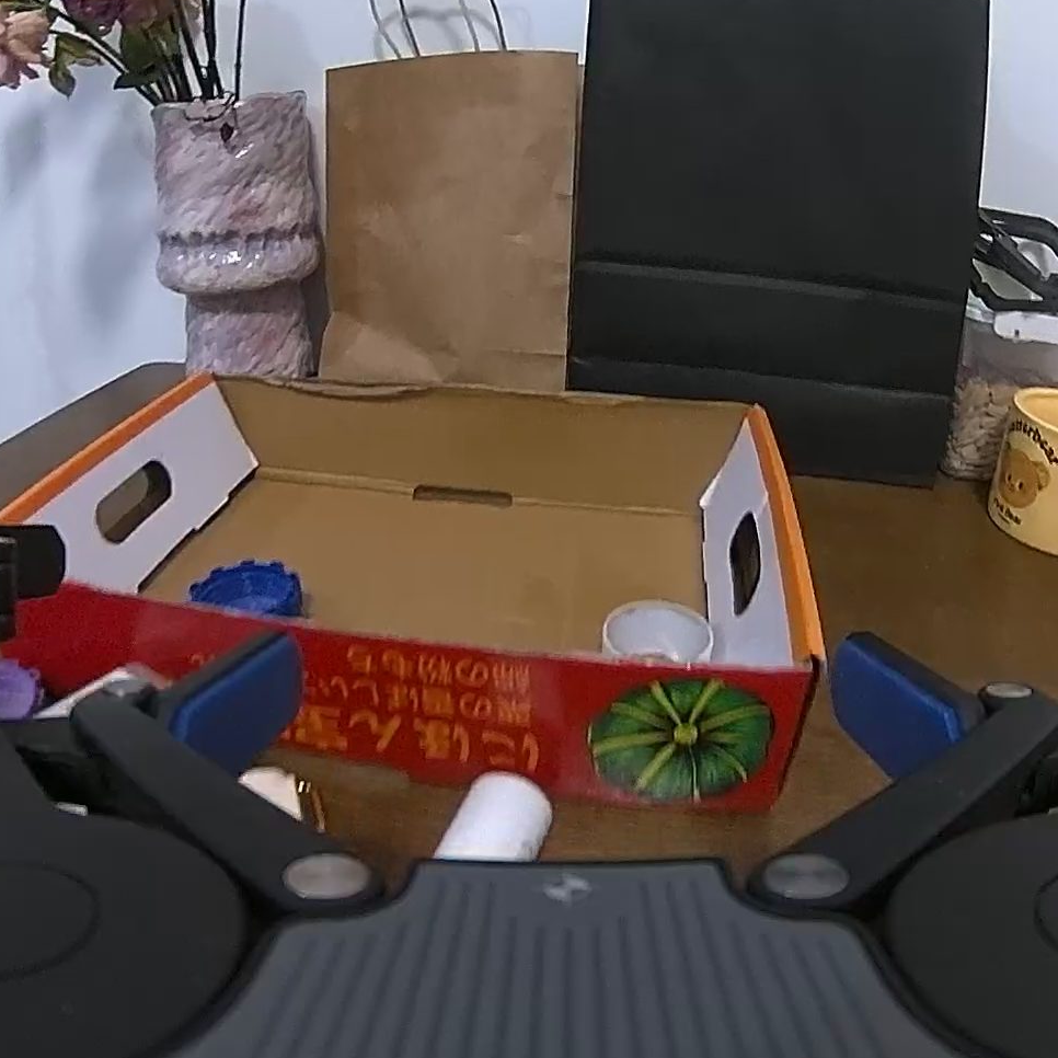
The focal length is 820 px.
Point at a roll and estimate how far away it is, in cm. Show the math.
Location: (658, 633)
Edges: (603, 627), (712, 635)
Size in pixels = √((712 − 603)² + (635 − 627)²) = 109 px
Real size ≈ 4.6 cm
Depth = focal length × real size / size in pixels = 820 × 4.6 / 109 = 34.6 cm
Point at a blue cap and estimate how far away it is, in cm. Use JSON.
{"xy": [248, 589], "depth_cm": 35.0}
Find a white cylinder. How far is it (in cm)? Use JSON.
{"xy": [494, 823], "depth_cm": 22.9}
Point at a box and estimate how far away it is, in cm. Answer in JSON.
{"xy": [459, 708], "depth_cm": 25.4}
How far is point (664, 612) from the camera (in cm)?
33.9
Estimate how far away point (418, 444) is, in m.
0.475
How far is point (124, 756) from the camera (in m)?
0.069
